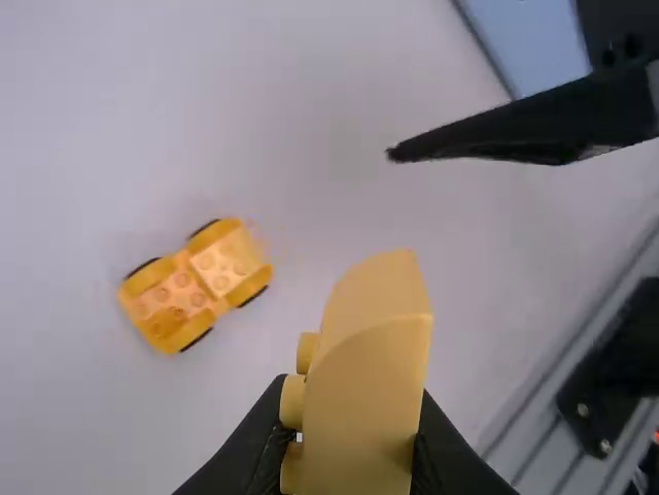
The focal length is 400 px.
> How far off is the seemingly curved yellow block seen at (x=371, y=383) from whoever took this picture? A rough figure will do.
6 centimetres
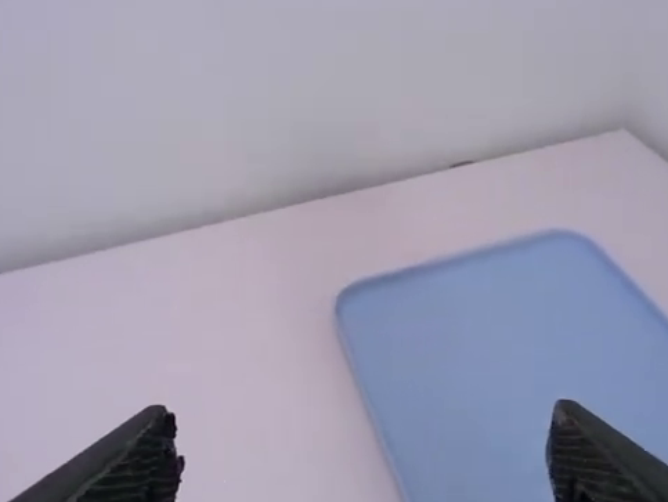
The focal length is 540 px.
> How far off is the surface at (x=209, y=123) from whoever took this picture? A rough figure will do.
53 centimetres
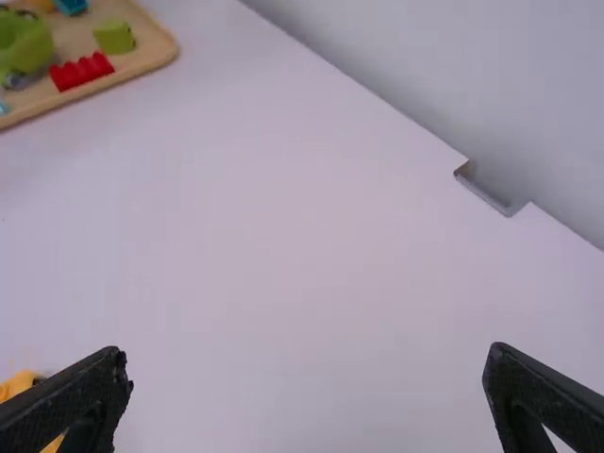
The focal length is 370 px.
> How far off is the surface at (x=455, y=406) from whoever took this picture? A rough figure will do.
24 centimetres
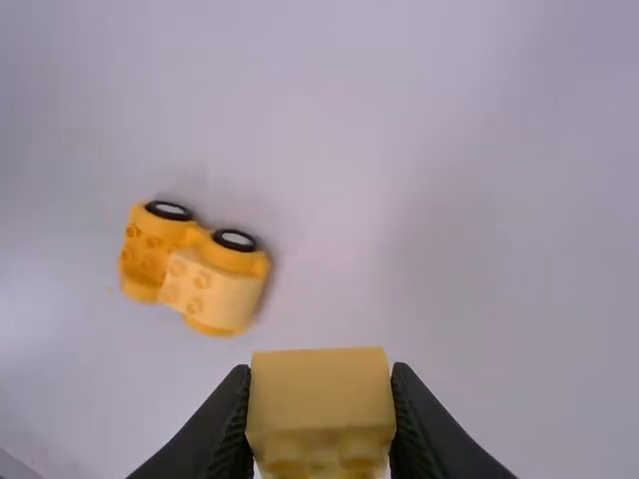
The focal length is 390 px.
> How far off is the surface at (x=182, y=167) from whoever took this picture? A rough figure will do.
25 centimetres
